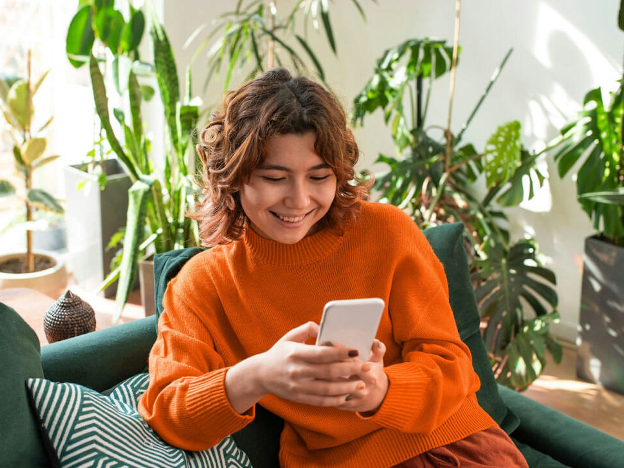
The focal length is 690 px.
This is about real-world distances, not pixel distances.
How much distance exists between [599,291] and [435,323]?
1.49m

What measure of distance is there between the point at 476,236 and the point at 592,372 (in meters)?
0.68

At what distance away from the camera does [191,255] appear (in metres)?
1.32

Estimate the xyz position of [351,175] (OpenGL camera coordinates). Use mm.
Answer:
(66, 98, -1151)

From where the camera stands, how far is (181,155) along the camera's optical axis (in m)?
2.19

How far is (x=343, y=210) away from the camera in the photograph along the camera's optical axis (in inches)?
46.2

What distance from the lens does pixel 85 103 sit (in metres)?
2.91

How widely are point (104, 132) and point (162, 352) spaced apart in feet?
5.90

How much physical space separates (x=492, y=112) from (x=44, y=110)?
1.89m

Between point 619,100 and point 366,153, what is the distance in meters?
1.46

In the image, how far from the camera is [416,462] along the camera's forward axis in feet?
3.69

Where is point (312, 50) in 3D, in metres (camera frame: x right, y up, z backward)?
(0.00, 0.90, -3.37)

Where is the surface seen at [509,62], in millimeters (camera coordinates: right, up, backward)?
(804, 698, -2790)

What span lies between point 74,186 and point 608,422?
218 centimetres

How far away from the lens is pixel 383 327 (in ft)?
3.84

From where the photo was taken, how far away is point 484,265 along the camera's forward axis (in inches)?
82.0

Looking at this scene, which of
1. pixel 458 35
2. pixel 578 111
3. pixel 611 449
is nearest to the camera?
pixel 611 449

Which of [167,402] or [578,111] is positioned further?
[578,111]

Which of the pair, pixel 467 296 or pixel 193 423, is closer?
pixel 193 423

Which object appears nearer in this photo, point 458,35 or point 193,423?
point 193,423

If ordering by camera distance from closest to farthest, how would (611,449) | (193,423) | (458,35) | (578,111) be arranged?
(193,423) → (611,449) → (578,111) → (458,35)

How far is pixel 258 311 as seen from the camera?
3.77 feet

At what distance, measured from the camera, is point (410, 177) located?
7.81 feet
